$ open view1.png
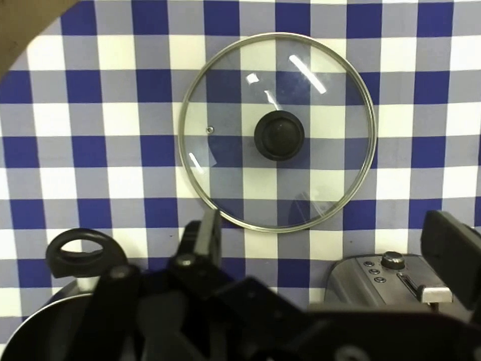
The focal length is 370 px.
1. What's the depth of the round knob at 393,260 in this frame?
approx. 17.6 inches
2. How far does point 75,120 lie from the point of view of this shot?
approx. 18.8 inches
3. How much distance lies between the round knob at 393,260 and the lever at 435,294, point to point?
approx. 3.8 inches
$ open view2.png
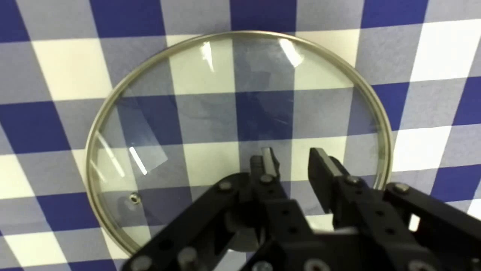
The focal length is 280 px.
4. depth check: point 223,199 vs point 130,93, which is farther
point 130,93
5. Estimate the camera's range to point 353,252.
approx. 3.5 inches
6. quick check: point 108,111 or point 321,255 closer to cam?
point 321,255
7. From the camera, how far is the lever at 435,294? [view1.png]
approx. 13.9 inches
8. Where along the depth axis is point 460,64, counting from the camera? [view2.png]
approx. 8.3 inches
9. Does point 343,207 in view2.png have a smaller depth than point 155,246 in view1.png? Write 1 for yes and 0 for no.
1
